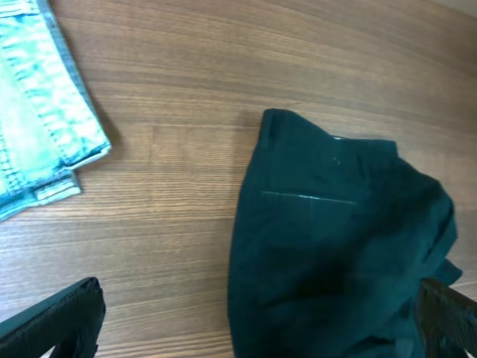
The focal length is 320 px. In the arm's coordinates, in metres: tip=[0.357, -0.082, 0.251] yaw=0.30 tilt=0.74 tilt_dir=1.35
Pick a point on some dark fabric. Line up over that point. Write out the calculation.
Dark fabric: pixel (344, 234)
Spot straight below the gripper: (156, 250)
Error right in the image: about 0.236 m
Error up in the image: about 0.018 m
Image right, in the arm's axes = (cos(yaw), sin(yaw)) = (cos(0.30), sin(0.30)) = (0.955, 0.296)
Image up, in the arm's axes = (-sin(yaw), cos(yaw)) = (-0.296, 0.955)
Move = error right * image right + error up * image up = 0.236 * (0.955, 0.296) + 0.018 * (-0.296, 0.955) = (0.220, 0.087) m
Target = tip + move = (0.357, -0.082) + (0.220, 0.087) = (0.577, 0.005) m
Distance to move = sqrt(0.220^2 + 0.087^2) = 0.237 m
Lined up already (within 0.02 m)? 0.237 >= 0.02, so no
